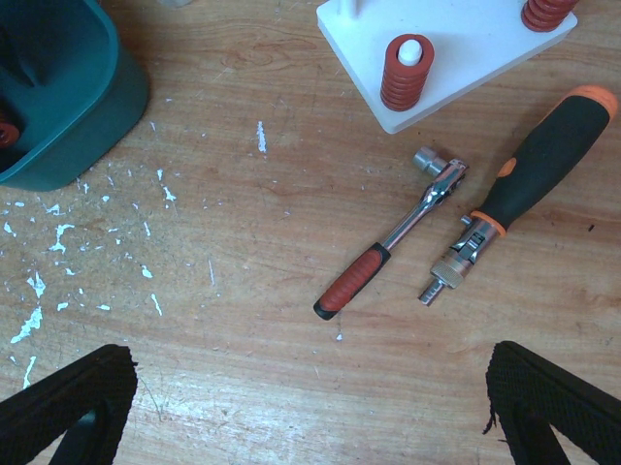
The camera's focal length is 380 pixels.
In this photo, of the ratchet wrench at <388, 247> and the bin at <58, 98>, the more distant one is the bin.
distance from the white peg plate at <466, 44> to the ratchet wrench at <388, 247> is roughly 16.6 centimetres
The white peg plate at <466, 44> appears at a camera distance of 28.3 centimetres.
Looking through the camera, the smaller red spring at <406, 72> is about 23.3 centimetres away.
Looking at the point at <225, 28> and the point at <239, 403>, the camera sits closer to the point at <239, 403>.
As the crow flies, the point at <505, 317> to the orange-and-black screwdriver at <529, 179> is 9.8 centimetres.
